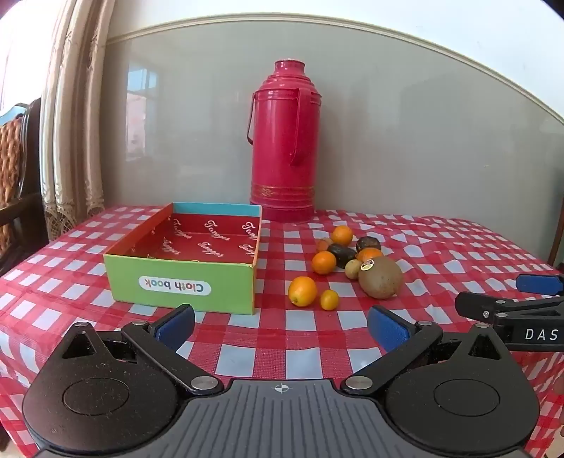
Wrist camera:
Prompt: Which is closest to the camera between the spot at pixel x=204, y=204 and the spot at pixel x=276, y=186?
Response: The spot at pixel x=204, y=204

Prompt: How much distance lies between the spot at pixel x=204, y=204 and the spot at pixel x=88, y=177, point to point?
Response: 445mm

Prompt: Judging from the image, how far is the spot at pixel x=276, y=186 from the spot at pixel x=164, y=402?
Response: 511mm

